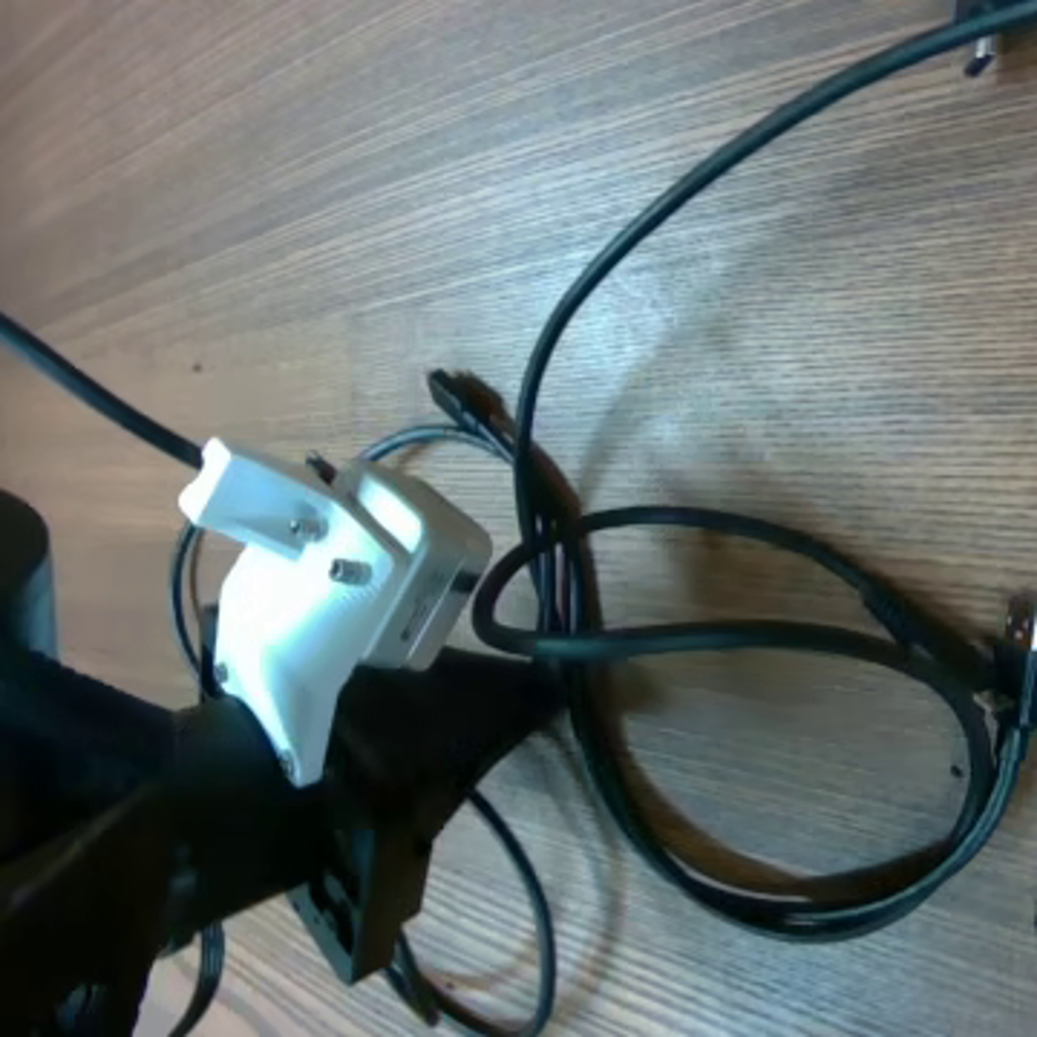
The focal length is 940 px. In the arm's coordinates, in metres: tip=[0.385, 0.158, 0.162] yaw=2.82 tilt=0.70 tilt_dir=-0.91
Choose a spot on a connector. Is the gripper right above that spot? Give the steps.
Connector: pixel (1026, 643)
Going straight down, the gripper lands at: (1010, 622)
Gap right in the image ≈ 0.005 m
Gap up in the image ≈ -0.005 m
Image right, in the arm's axes = (cos(yaw), sin(yaw)) = (cos(2.82), sin(2.82)) = (-0.949, 0.316)
Image up, in the arm's axes = (-sin(yaw), cos(yaw)) = (-0.316, -0.949)
Move = gap right × image right + gap up × image up = 0.005 × (-0.949, 0.316) + (-0.005) × (-0.316, -0.949) = (-0.003, 0.006) m
Goal = tip + move = (0.385, 0.158) + (-0.003, 0.006) = (0.382, 0.164) m
Length of the move = √((-0.003)² + 0.006²) = 0.007 m
Lined up (within 0.02 m)? 0.007 < 0.02, so yes
